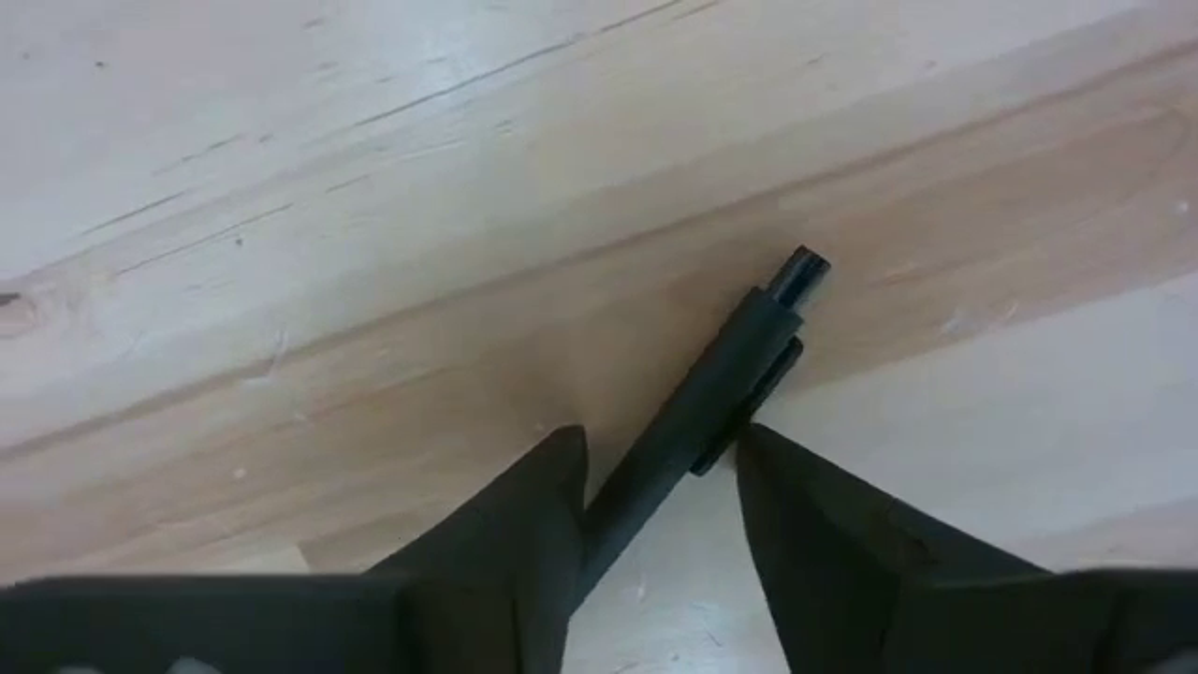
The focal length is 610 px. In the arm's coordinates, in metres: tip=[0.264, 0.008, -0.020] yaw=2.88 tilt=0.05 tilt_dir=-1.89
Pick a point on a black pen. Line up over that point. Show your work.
Black pen: at (721, 382)
Spot straight below the gripper: (661, 443)
Gap right in the image ≈ 0.009 m
Gap up in the image ≈ 0.015 m
Image right, in the arm's axes = (cos(yaw), sin(yaw)) = (cos(2.88), sin(2.88)) = (-0.966, 0.259)
Image up, in the arm's axes = (-sin(yaw), cos(yaw)) = (-0.259, -0.966)
Move = gap right × image right + gap up × image up = 0.009 × (-0.966, 0.259) + 0.015 × (-0.259, -0.966) = (-0.013, -0.012) m
New position = tip + move = (0.264, 0.008) + (-0.013, -0.012) = (0.251, -0.004) m
Length of the move = √((-0.013)² + (-0.012)²) = 0.018 m
Already lined up (within 0.02 m)? 0.018 < 0.02, so yes
